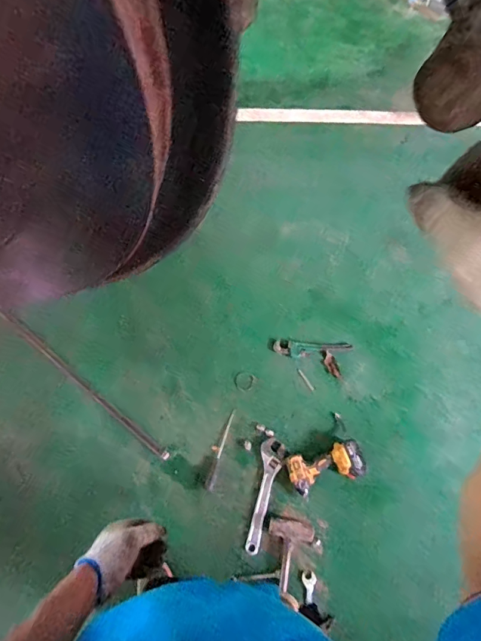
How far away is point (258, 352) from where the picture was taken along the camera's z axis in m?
1.72

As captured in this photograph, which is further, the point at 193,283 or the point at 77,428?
the point at 193,283

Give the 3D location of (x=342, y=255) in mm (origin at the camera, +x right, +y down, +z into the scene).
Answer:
(426, -269, 1819)

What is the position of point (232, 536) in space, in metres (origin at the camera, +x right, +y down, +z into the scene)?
(-0.025, 0.673, 1.360)

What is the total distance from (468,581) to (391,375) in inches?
53.52

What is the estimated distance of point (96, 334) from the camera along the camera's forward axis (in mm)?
1648

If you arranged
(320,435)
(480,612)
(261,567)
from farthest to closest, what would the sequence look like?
(320,435), (261,567), (480,612)

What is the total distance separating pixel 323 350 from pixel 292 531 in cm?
67.0

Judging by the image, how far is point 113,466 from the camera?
1.51 m

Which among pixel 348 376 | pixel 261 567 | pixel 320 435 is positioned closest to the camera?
pixel 261 567

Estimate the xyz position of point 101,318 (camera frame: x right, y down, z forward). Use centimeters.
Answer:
(-52.6, -0.8, 165.8)

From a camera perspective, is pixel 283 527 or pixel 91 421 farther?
pixel 91 421

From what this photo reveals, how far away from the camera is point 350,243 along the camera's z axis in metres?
1.81

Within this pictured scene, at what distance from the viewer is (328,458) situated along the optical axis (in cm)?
147.3

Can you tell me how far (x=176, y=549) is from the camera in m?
1.36

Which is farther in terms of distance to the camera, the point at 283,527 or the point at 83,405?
the point at 83,405

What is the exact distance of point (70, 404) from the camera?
5.221 ft

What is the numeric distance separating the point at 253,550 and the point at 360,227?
126.5 cm

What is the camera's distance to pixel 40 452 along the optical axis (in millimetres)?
1508

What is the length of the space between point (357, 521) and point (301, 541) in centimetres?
23.2

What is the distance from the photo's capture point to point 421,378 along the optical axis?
155.2 centimetres

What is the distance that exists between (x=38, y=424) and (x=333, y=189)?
1.47 metres

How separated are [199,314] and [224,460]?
57.2cm
